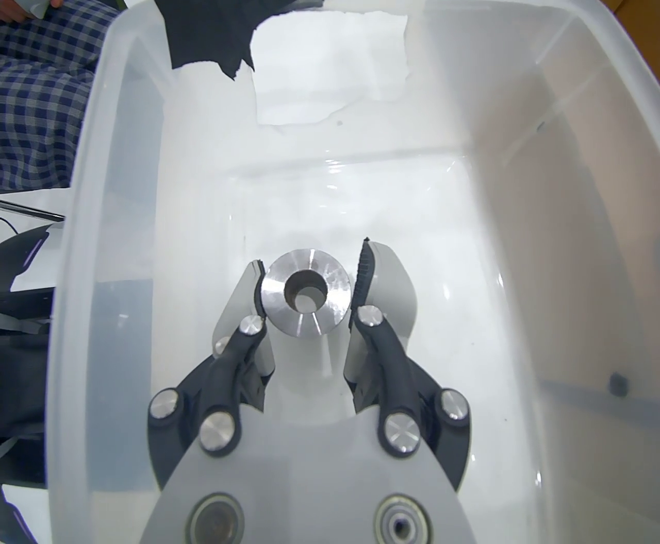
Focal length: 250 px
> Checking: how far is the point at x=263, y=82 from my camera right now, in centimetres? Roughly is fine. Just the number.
11
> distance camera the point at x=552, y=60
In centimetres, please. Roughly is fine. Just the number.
10
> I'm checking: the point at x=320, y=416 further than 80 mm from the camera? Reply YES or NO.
YES
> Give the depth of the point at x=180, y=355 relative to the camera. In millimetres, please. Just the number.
146
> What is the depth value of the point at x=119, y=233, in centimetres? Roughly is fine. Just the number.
7
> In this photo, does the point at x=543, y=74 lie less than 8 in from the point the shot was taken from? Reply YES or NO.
YES
